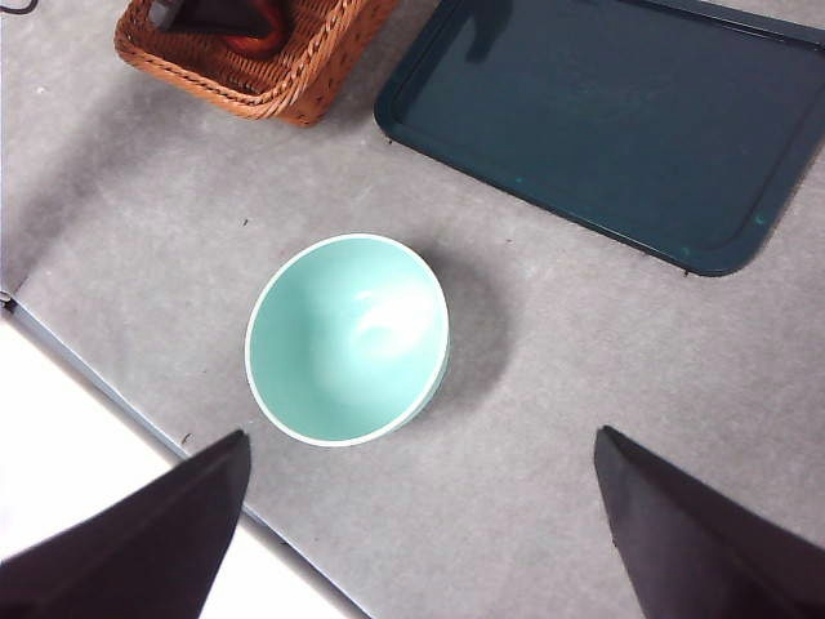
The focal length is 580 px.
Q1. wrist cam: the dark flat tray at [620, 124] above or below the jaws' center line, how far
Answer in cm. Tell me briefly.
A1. Looks like 4.7 cm up.

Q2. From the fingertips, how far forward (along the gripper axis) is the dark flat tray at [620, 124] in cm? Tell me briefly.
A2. 27.4 cm from the fingertips.

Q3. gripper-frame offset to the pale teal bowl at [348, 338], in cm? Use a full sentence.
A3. Go 4.8 cm to the left, 8.2 cm down and 23.7 cm forward.

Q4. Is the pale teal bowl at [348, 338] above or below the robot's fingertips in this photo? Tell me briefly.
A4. The pale teal bowl at [348, 338] appears above the robot's fingertips in the photo.

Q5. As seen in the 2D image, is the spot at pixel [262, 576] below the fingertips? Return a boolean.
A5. True.

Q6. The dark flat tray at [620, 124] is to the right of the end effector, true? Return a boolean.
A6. True

